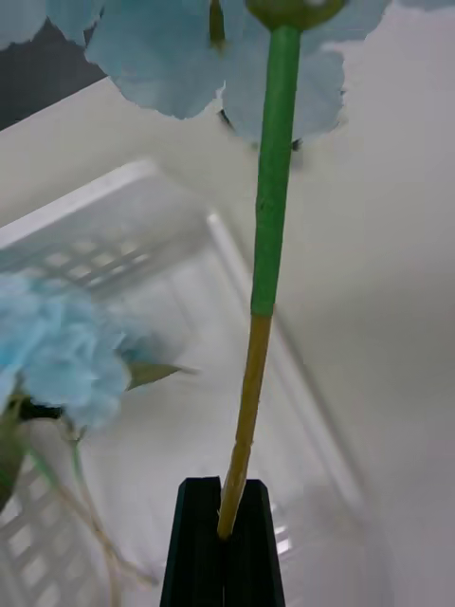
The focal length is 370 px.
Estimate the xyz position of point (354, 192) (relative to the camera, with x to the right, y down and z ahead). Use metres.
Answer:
(0.129, -0.111, 0.368)

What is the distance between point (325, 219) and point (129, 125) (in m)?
0.225

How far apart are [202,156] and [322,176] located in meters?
0.123

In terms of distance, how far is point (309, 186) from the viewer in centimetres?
37.1

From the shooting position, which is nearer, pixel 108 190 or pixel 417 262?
pixel 108 190

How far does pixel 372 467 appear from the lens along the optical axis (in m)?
0.351

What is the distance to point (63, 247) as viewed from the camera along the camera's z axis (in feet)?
0.961

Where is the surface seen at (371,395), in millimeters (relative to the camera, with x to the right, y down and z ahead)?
(140, 88, 355)

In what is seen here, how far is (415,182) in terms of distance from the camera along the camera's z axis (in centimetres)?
36.5

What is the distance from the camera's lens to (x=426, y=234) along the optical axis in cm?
36.1

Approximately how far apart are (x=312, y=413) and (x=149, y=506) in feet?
0.586

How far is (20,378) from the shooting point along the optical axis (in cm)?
22.0

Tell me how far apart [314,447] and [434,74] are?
388 millimetres

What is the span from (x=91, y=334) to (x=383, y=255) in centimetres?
27.9

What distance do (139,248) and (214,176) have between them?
0.353ft

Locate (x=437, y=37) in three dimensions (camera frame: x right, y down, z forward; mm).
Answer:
(214, -269, 372)

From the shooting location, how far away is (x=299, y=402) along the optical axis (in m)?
0.354

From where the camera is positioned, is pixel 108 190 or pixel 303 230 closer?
pixel 108 190

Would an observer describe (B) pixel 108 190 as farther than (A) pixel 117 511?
No

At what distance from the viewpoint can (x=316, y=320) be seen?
363 mm

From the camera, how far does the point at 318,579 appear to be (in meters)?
0.348
